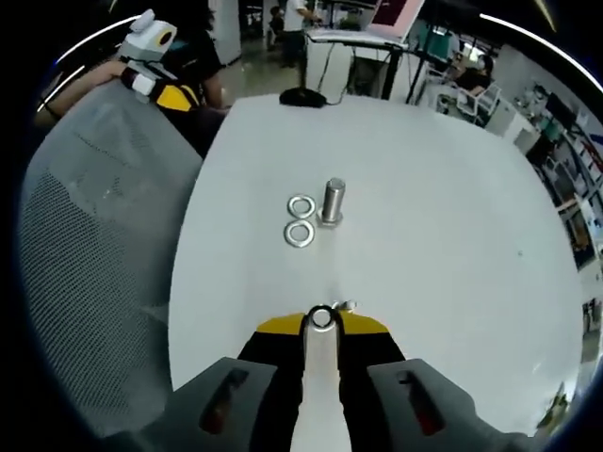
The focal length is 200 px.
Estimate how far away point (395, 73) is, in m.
0.564
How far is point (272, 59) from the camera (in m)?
2.897
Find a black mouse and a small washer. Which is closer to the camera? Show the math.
Black mouse: at (296, 96), depth ≈ 38.4 cm
Small washer: at (300, 223), depth ≈ 24.4 cm
Depths: 24.4 < 38.4
Closer: small washer
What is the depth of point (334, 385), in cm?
15.3
